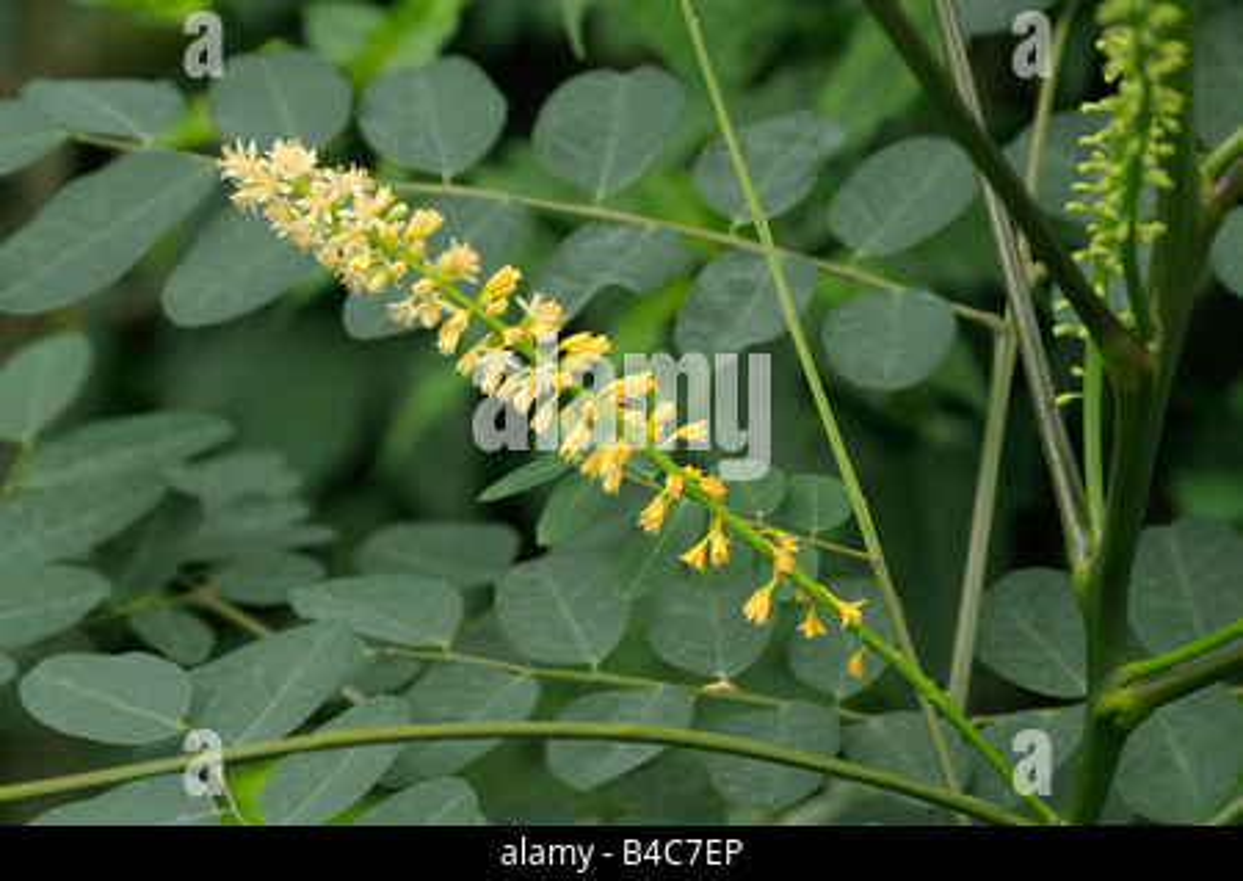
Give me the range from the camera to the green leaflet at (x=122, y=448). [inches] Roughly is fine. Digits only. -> 17
